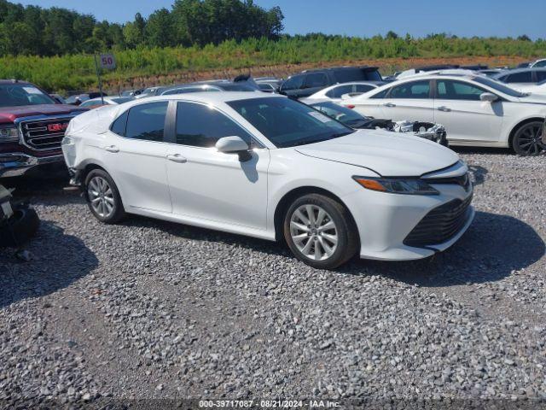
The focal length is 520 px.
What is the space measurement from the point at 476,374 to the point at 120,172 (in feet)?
14.3

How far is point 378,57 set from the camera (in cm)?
5247

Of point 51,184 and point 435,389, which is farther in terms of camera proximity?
point 51,184

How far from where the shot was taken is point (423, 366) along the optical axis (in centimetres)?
316

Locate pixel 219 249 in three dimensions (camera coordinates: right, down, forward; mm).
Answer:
(-547, 460, 5289)

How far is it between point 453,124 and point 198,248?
6205 millimetres

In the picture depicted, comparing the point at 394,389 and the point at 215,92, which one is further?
the point at 215,92

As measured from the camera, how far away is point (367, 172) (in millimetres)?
4289

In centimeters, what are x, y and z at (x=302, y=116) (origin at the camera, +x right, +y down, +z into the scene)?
(32, -96, 561)

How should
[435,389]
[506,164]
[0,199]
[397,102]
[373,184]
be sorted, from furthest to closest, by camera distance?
[397,102] → [506,164] → [0,199] → [373,184] → [435,389]

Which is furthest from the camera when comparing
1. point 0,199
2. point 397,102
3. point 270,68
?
point 270,68

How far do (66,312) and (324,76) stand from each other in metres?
15.3

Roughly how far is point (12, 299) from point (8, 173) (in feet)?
12.5

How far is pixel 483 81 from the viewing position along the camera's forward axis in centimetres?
967

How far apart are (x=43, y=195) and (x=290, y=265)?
5332mm

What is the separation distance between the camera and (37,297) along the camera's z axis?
4449 millimetres

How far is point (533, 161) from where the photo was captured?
8.48 m

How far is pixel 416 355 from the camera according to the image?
3266 mm

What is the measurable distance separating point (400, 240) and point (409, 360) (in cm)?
122

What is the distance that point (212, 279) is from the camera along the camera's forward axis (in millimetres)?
4609

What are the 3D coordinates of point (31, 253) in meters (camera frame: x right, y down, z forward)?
(-2.54, 0.51, 5.43)

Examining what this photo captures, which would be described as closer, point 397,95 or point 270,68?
point 397,95

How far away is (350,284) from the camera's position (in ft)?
14.1
